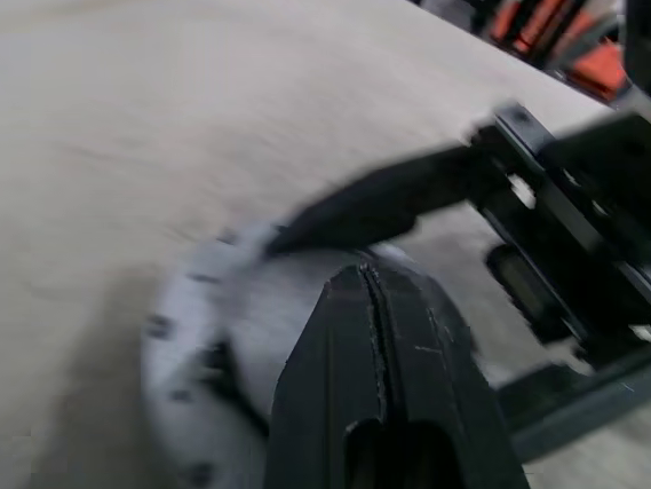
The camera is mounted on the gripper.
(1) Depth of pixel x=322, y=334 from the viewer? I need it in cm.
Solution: 7.0 cm
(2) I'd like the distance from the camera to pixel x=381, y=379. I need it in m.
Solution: 0.062 m
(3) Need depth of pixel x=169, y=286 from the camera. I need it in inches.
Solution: 4.4 in
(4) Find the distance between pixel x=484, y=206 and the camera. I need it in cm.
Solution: 14.7 cm
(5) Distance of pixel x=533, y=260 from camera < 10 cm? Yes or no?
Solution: no
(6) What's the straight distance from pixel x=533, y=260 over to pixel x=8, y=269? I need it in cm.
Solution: 15.5 cm
